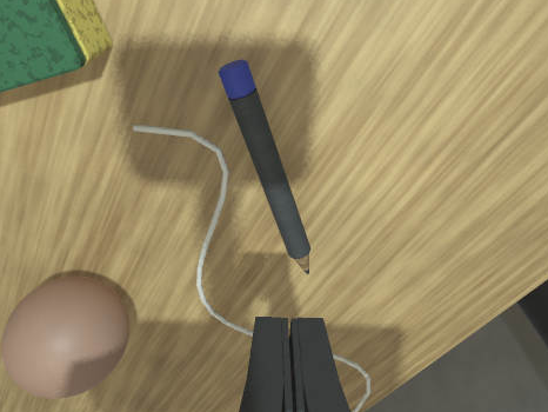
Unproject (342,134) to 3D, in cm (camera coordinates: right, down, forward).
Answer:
(3.4, -3.5, 18.5)

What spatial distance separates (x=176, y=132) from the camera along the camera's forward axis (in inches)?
7.10

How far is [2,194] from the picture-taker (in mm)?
205

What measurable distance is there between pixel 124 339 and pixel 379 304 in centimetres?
16.2

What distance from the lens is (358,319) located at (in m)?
0.266

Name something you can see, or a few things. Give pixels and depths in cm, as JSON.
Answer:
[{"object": "ball", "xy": [65, 337], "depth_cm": 19.3}, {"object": "marker", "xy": [266, 158], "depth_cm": 17.7}]

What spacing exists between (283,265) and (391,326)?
0.095 meters

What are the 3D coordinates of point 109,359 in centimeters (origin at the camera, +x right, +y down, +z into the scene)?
(-9.1, 8.5, 21.0)

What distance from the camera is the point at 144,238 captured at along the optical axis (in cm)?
22.3

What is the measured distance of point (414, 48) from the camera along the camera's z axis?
0.531 ft

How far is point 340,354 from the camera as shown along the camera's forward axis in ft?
0.949

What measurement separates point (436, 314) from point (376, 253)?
0.074 m

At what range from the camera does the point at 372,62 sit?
16.5 cm

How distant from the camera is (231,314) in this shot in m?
0.263
